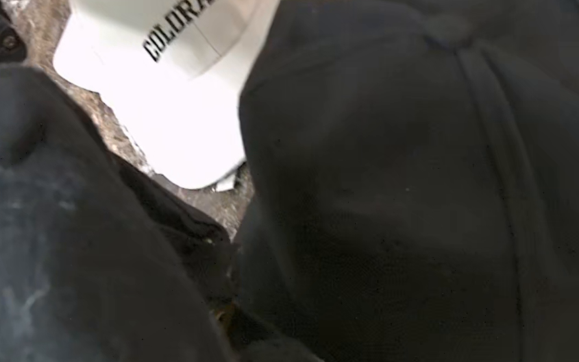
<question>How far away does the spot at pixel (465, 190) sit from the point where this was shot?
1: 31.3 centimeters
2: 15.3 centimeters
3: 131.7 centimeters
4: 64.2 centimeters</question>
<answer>2</answer>
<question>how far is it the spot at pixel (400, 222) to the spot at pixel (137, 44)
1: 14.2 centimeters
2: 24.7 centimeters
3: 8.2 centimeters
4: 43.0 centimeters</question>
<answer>2</answer>
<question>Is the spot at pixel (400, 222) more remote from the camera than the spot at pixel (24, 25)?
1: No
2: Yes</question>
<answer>1</answer>
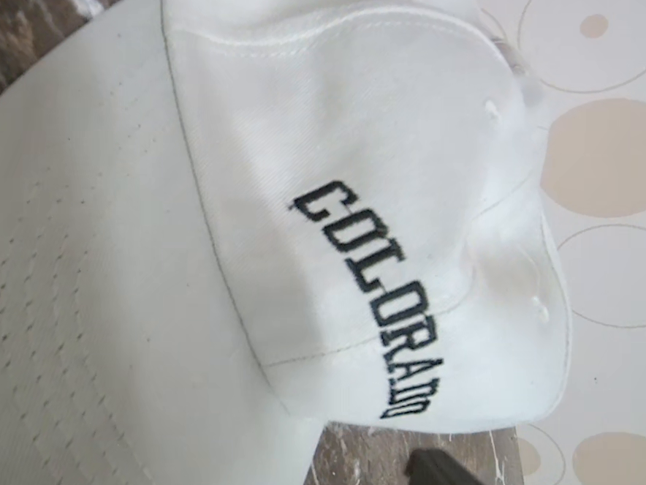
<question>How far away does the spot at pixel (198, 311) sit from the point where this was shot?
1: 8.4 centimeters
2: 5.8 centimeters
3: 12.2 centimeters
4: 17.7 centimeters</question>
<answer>3</answer>
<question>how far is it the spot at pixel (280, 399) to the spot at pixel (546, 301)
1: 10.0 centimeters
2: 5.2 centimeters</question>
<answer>1</answer>
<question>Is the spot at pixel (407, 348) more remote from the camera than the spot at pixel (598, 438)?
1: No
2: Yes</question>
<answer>1</answer>
